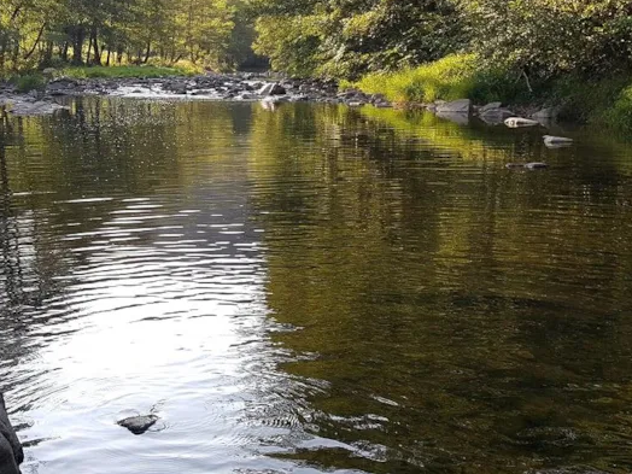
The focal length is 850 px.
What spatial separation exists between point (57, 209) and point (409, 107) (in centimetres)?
2518

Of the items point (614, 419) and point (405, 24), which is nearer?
point (614, 419)

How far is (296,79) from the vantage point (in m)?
61.4

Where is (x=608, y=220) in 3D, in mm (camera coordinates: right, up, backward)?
(4224, 240, -13086)

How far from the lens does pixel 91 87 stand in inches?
2268

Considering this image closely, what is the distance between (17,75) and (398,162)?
42.3m

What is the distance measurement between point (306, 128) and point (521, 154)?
33.1 feet

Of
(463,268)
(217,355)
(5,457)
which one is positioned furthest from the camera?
(463,268)

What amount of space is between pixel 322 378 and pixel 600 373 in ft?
7.14

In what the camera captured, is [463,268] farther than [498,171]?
No

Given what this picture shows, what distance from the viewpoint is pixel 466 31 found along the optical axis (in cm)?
3391

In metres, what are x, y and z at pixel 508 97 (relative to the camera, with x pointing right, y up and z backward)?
(6.95, 5.11, -32.47)

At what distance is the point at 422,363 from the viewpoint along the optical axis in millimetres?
7186

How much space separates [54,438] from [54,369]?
1.28 m

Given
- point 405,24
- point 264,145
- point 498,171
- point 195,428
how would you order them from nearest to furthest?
point 195,428 < point 498,171 < point 264,145 < point 405,24

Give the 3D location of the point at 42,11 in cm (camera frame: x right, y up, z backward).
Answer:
(-1965, 1630, -6008)

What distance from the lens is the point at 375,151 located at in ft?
71.4

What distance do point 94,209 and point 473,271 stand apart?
6844mm

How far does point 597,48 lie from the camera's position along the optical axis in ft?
87.1

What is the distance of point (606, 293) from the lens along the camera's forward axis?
9.29m

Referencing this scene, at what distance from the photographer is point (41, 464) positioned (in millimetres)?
5434

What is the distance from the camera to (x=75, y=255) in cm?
1091

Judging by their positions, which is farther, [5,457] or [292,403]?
[292,403]
